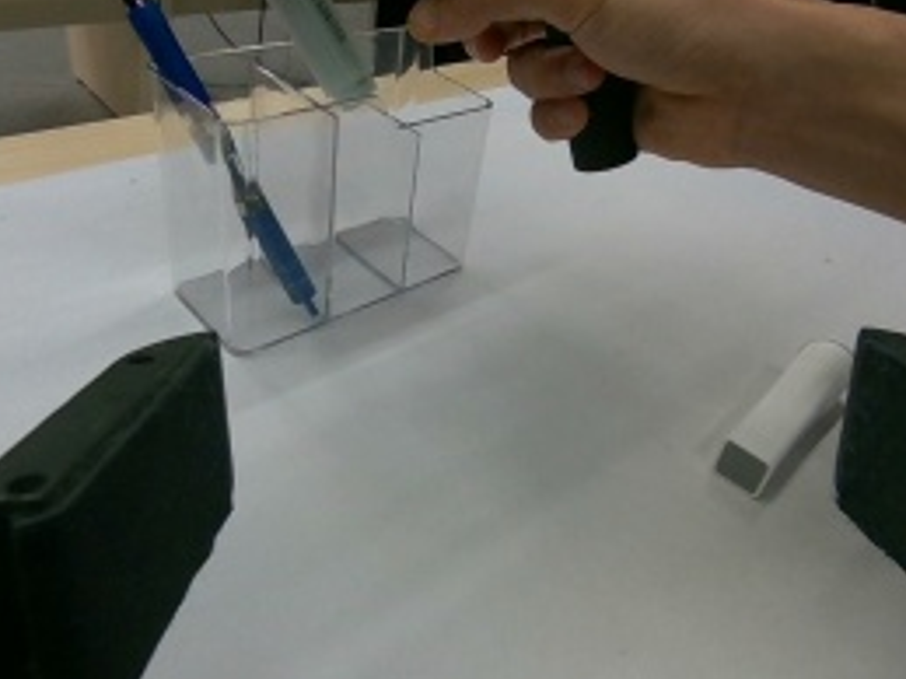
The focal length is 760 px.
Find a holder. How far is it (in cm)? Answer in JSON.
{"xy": [365, 166], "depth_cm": 29.3}
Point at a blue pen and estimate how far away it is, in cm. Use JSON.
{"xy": [148, 22], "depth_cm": 26.4}
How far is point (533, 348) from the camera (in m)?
0.34
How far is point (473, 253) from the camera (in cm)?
39.3
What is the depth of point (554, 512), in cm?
26.4
